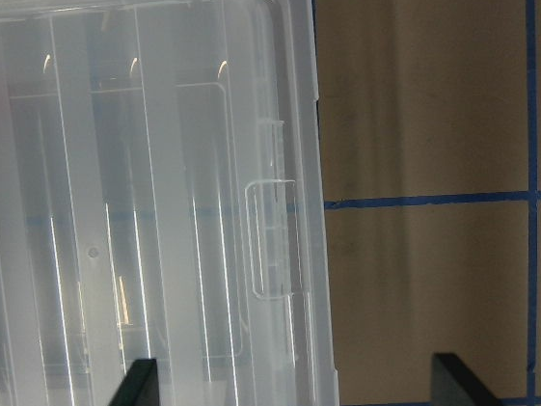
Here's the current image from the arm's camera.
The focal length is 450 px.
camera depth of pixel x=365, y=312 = 51.6 centimeters.
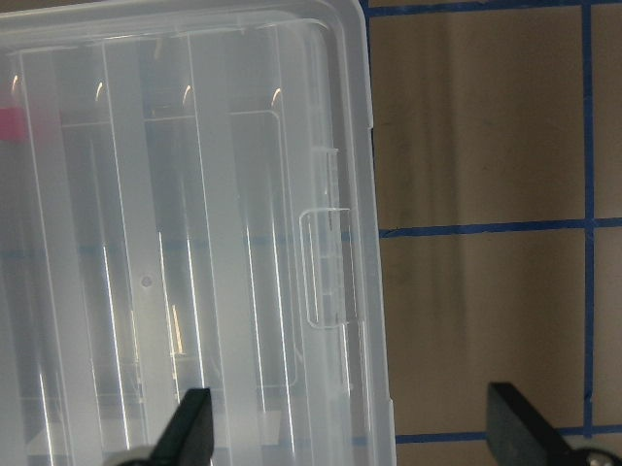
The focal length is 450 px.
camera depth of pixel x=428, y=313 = 51.1 centimeters.
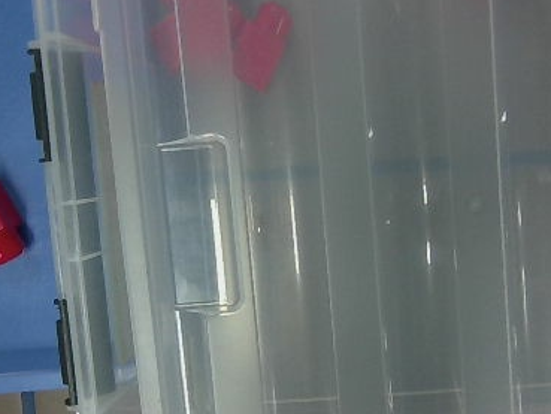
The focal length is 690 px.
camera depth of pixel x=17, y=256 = 50.8 centimeters.
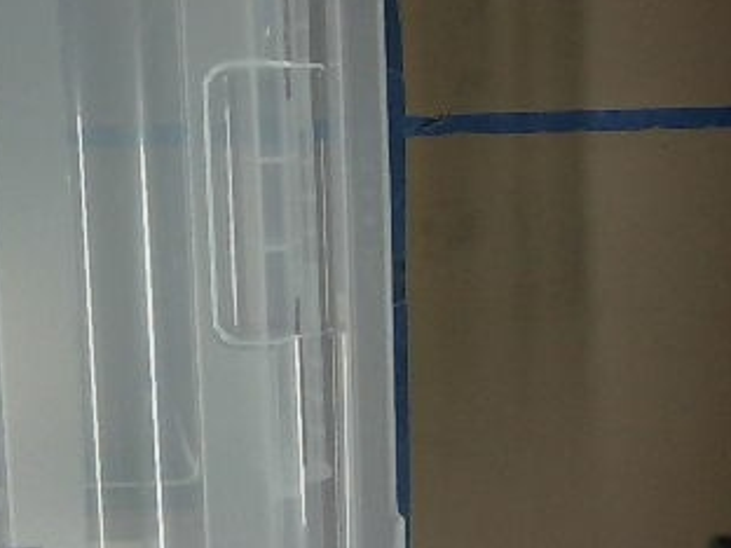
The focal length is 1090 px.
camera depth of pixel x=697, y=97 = 51.6 centimeters.
